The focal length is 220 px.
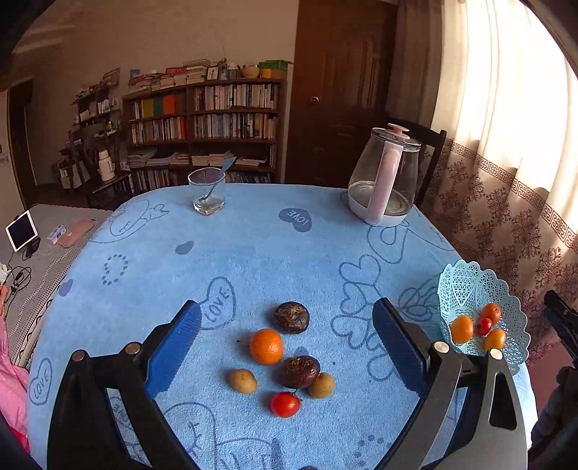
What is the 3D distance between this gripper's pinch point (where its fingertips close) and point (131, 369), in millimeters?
95

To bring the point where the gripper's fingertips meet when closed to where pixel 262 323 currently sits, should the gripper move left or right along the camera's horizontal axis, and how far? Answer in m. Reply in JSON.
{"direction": "left", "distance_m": 0.030}

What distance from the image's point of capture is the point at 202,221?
40.4 centimetres

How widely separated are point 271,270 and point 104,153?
1.87 meters

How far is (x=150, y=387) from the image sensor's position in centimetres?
5.4

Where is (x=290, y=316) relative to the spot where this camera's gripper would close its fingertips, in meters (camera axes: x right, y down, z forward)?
(0.004, 0.054, 0.111)

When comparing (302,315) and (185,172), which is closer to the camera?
(302,315)

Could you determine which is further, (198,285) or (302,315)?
(198,285)

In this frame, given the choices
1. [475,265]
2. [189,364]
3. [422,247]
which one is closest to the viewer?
[189,364]

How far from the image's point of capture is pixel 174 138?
5.784ft

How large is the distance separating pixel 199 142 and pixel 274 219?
5.745 feet

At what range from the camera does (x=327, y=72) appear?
148.2 cm

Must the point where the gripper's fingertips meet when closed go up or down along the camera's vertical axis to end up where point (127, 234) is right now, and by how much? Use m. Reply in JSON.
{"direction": "up", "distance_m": 0.043}

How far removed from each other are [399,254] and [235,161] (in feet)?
6.00

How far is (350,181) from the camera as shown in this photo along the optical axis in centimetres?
48.0

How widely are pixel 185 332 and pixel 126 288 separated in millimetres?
249

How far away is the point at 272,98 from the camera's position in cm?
152.6

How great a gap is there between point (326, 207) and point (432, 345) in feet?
1.41

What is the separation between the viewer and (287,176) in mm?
2065

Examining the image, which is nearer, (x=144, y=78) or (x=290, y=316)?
(x=290, y=316)

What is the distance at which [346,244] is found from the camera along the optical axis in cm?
38.1

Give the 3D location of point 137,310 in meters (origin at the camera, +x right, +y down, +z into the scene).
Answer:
(-0.200, 0.096, 0.236)

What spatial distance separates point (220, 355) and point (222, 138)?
6.136 ft

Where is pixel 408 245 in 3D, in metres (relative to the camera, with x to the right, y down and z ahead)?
(0.239, 0.014, 0.391)

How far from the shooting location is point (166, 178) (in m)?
1.95

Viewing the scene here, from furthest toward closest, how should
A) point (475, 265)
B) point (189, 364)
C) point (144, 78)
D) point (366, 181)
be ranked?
point (144, 78) > point (366, 181) > point (475, 265) > point (189, 364)

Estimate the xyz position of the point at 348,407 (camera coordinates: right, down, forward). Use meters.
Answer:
(0.064, 0.176, 0.176)
